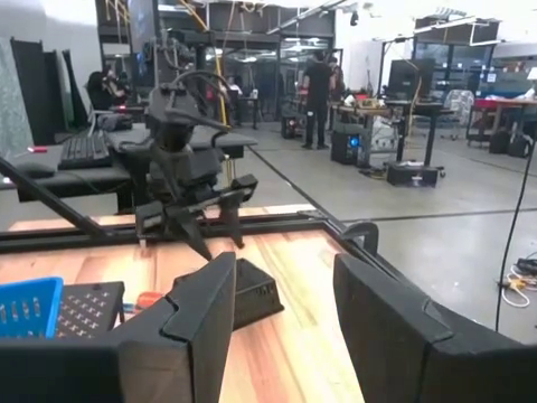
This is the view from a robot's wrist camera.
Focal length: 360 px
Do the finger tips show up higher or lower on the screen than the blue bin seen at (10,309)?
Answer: The finger tips are higher in the camera image.
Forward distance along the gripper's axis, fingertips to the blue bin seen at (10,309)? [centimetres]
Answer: Close to 11.5 centimetres.
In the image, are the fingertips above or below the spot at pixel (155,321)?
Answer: The fingertips appear above the spot at pixel (155,321) in the image.
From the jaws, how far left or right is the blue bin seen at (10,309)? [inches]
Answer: For the blue bin seen at (10,309): 7.3 inches to the left.
